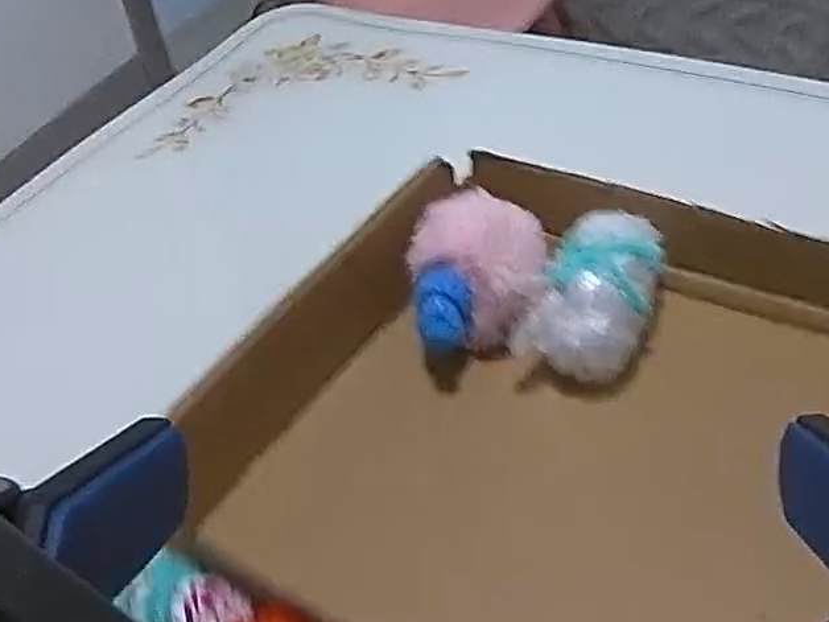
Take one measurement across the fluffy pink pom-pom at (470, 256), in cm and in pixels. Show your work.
Physical size ≈ 6.2 cm
Opposite edges: (420, 219), (531, 302)
Apparent size = √((531 − 420)² + (302 − 219)²) = 139 px
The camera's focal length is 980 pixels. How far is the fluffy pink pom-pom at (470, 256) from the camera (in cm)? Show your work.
Depth = focal length × physical size / apparent size = 980 × 6.2 / 139 = 43.7 cm
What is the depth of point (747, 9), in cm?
124.9
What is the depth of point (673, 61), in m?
0.616
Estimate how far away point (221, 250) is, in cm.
52.8
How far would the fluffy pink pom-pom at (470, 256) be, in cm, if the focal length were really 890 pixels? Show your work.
Depth = focal length × physical size / apparent size = 890 × 6.2 / 139 = 39.7 cm
